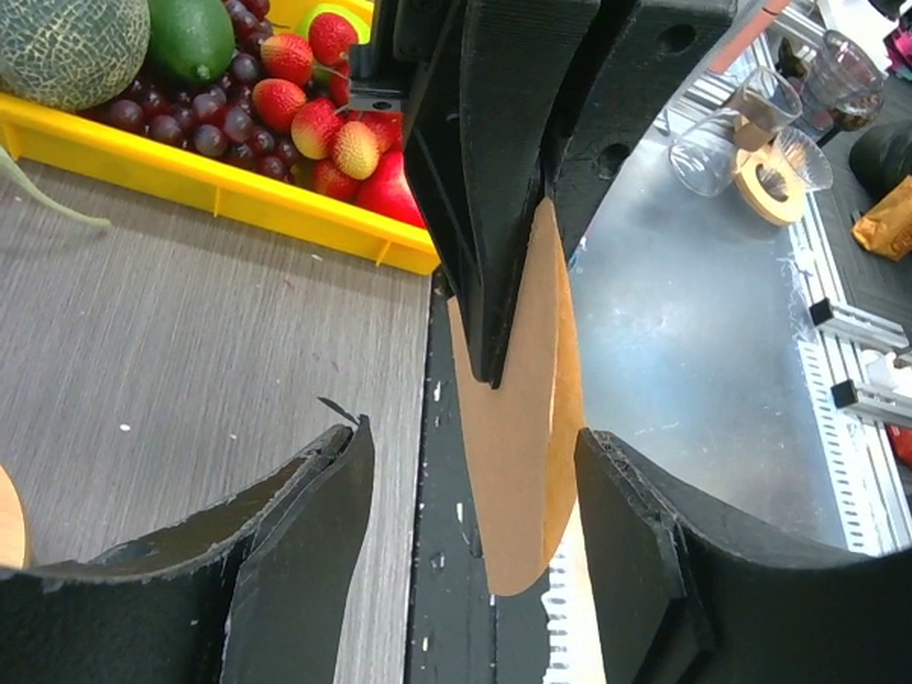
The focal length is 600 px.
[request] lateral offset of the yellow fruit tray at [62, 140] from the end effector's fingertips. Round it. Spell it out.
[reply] left twenty-six centimetres
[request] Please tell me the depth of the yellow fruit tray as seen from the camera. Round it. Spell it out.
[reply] thirty-seven centimetres
